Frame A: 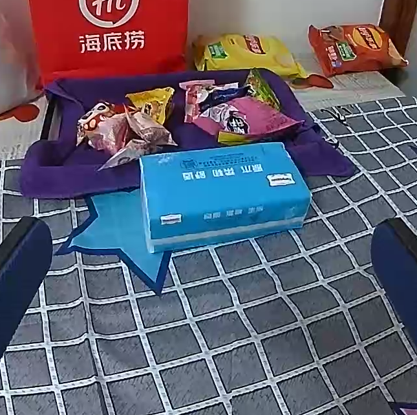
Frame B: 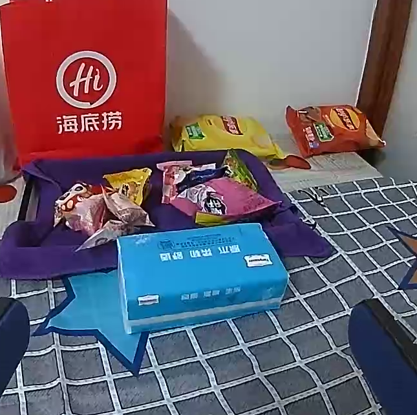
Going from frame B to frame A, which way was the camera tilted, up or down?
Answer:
Down.
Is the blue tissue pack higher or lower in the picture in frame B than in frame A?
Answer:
Lower.
